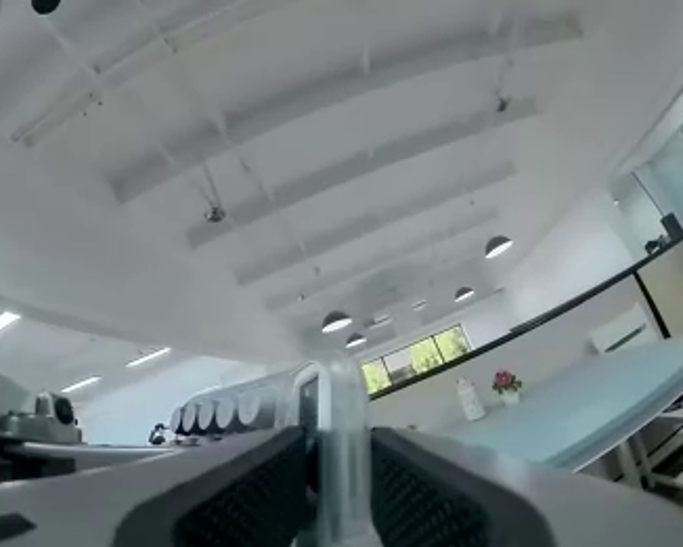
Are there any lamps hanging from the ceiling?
Yes, several.

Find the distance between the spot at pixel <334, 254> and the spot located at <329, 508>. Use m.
5.46 m.

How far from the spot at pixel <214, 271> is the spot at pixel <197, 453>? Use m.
4.89 m.

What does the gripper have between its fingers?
A clear, whitish upright piece.

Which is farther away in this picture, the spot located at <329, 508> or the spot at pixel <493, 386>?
The spot at pixel <493, 386>.

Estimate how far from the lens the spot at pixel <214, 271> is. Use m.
4.58 m.

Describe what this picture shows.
A gripper with dark textured fingers is around a clear, whitish upright piece in a bright room with a white beamed ceiling, and a pale blue table with a small flower pot and a white bottle stands to the right.

